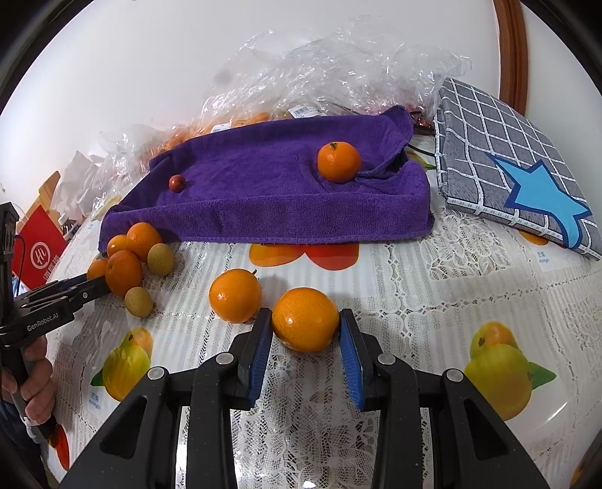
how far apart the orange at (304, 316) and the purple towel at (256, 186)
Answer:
0.177 m
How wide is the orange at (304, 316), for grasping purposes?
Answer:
0.032 m
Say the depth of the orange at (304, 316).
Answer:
0.104 m
